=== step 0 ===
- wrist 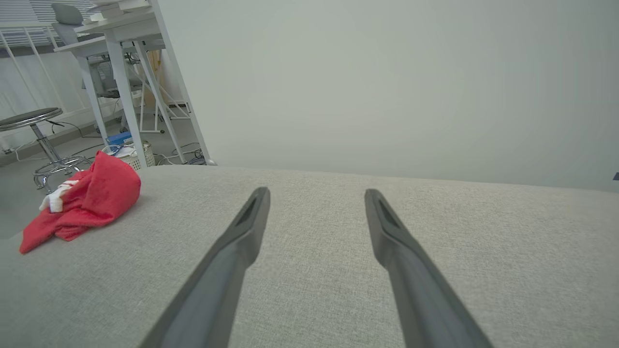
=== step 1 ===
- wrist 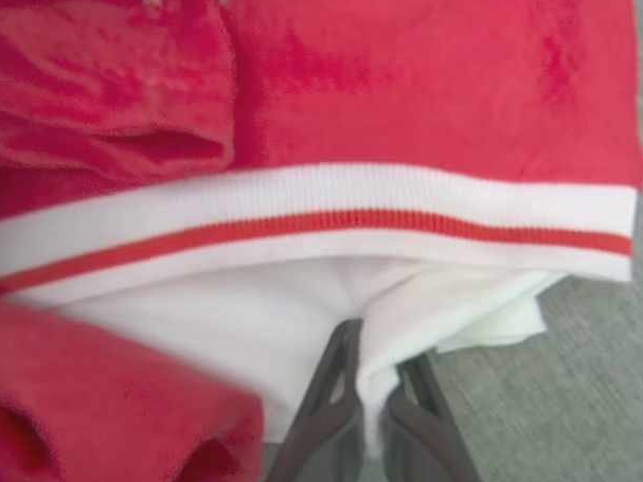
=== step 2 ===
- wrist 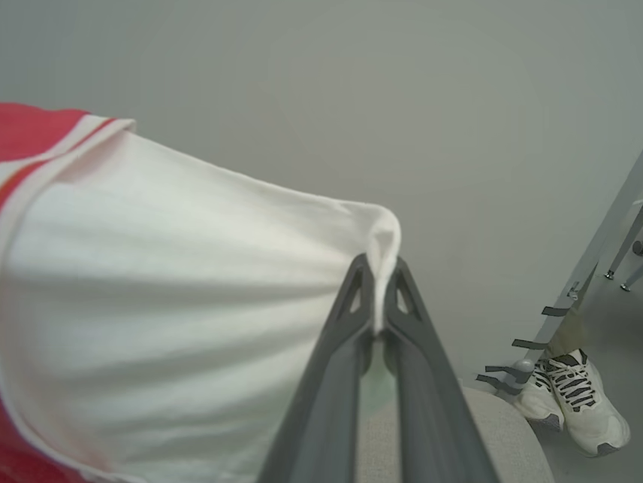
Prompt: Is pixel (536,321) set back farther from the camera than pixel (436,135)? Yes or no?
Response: yes

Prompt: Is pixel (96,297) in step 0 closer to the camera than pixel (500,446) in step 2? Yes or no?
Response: yes

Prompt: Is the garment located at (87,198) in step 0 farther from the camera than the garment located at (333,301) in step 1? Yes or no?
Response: yes

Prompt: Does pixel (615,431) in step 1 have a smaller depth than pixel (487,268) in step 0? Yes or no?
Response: yes

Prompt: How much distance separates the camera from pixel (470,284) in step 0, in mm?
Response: 221mm

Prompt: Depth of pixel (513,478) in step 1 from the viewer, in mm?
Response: 95mm

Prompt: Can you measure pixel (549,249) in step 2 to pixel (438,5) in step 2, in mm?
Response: 385mm

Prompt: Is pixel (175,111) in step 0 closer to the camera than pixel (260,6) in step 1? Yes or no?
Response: no

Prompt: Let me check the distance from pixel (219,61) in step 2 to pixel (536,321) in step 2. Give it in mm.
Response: 650mm

